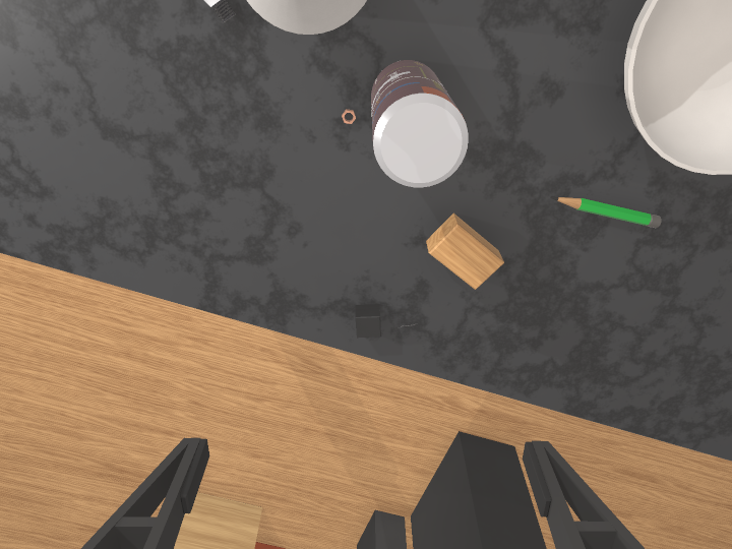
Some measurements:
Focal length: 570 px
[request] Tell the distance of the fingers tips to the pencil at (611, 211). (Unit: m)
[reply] about 0.413 metres
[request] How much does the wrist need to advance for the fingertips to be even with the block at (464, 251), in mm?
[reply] about 336 millimetres
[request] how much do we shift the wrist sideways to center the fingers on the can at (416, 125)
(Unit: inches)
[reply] right by 1.0 inches
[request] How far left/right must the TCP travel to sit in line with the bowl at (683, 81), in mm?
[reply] right by 234 millimetres
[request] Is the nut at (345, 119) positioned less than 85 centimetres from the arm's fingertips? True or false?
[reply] true
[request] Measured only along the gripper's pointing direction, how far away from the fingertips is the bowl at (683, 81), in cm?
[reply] about 35.6 centimetres
